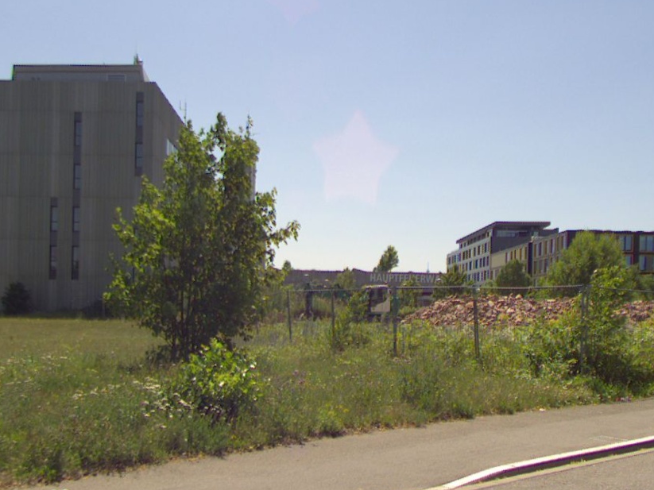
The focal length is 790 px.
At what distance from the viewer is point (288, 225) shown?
1676cm

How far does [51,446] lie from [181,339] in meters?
9.15

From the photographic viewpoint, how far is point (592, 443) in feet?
29.6

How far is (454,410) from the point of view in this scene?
10.9 meters

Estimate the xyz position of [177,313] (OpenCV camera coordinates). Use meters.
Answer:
(-3.46, 1.51, 18.02)

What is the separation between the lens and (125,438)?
7.25 metres

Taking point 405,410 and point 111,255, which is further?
point 111,255

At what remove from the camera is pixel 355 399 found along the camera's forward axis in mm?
10078

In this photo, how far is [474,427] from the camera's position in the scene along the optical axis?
9905mm

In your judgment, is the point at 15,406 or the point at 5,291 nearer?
the point at 15,406

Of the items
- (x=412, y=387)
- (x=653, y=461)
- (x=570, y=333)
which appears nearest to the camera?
(x=653, y=461)

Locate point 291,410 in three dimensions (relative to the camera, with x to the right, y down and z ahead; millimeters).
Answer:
(-430, 1890, 9233)

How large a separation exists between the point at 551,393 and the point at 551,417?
62.5 inches

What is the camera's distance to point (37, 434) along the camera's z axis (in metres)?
7.52

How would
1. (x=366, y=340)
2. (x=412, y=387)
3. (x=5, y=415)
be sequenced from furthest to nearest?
1. (x=366, y=340)
2. (x=412, y=387)
3. (x=5, y=415)

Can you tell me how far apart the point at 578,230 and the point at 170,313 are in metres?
63.1

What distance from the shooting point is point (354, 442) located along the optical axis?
868cm

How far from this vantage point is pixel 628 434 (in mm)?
9863

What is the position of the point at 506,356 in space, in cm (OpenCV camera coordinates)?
(379, 228, 1679)

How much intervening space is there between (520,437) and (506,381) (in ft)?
12.0

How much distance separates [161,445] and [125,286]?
9.33m

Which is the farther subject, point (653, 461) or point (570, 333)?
point (570, 333)

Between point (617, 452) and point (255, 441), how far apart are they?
4106 millimetres
